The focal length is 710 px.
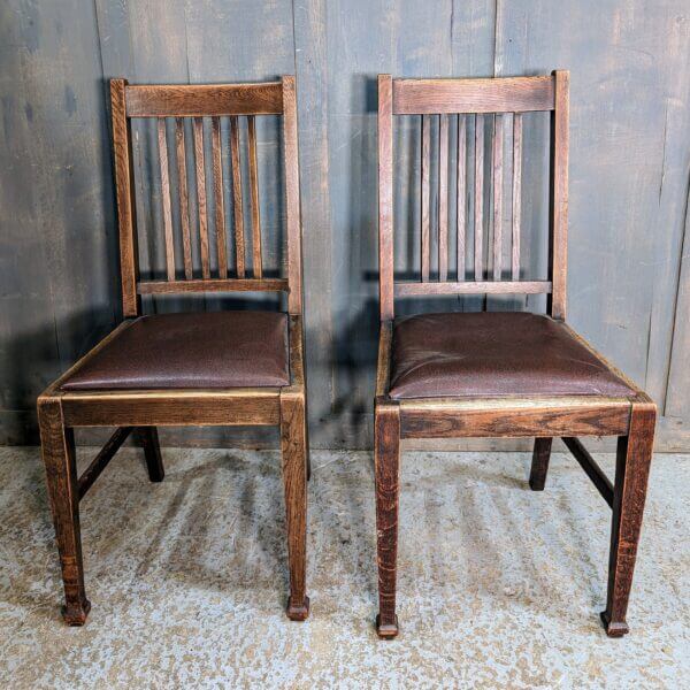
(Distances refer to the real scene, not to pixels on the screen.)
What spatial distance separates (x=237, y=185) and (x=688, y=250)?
3.80ft

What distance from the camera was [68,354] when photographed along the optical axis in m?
2.02

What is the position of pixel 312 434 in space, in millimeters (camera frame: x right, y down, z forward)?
(-95, 258, 2039)

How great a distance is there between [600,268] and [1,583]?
5.27 feet

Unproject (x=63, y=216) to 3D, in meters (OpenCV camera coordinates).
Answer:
(-0.76, -0.34, 1.90)

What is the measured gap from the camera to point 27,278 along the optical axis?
1.96 m

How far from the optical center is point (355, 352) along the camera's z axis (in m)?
1.96

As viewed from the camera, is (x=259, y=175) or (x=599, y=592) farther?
(x=259, y=175)

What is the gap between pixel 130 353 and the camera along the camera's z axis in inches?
53.2

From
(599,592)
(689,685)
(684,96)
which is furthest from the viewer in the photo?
(684,96)

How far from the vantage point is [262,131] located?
1.79 metres

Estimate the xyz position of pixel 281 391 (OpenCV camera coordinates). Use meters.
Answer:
(-0.12, 0.09, 1.29)

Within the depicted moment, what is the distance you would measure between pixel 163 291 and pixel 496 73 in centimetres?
97

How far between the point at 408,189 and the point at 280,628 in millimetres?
1094

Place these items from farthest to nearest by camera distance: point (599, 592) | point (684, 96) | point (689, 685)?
point (684, 96) > point (599, 592) > point (689, 685)

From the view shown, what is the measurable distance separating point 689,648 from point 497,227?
942mm

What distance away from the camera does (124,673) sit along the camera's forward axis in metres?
1.25

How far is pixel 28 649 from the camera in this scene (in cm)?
130

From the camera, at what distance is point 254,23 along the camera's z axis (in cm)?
174

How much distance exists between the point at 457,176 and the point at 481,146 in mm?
94

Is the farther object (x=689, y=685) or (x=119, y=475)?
(x=119, y=475)

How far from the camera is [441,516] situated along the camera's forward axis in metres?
1.71

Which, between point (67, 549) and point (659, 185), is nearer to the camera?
point (67, 549)
